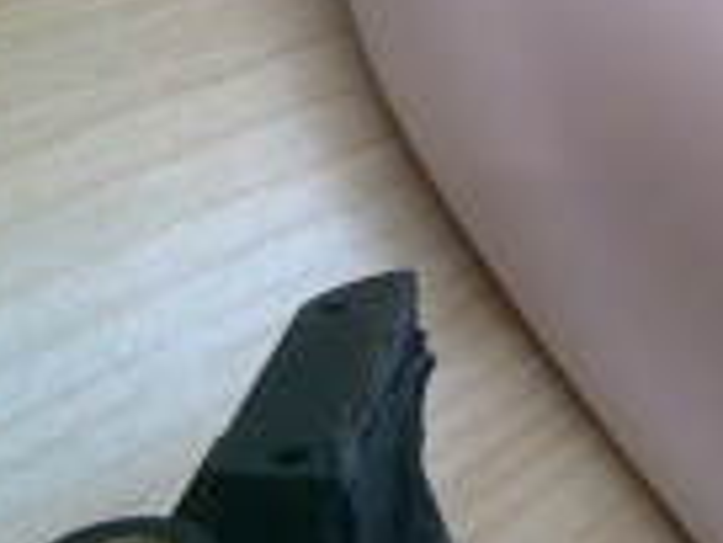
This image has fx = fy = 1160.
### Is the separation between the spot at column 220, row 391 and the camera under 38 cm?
Yes.

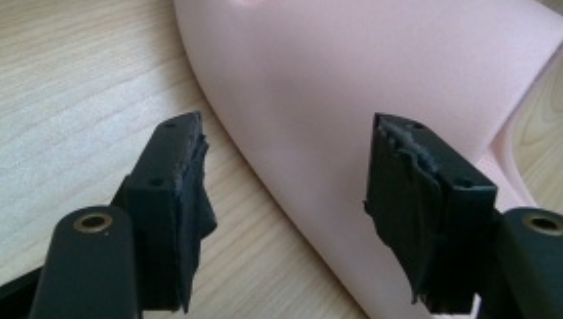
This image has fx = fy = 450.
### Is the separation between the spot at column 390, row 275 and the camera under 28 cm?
Yes.

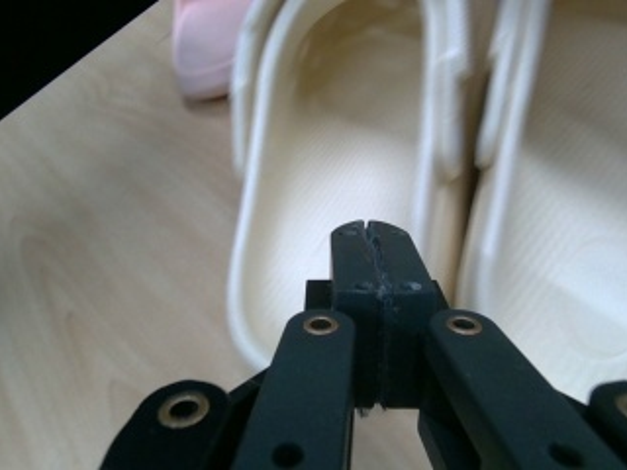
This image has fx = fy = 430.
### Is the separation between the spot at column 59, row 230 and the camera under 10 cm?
No.

